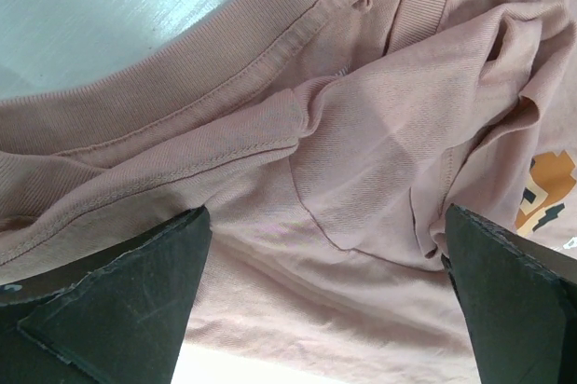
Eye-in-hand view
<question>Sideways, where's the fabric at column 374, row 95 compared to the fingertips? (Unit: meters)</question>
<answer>0.017 meters to the right</answer>
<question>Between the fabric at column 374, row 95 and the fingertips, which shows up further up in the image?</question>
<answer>the fabric at column 374, row 95</answer>
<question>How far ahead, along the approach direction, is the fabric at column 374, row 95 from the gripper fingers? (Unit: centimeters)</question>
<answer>3.0 centimeters</answer>
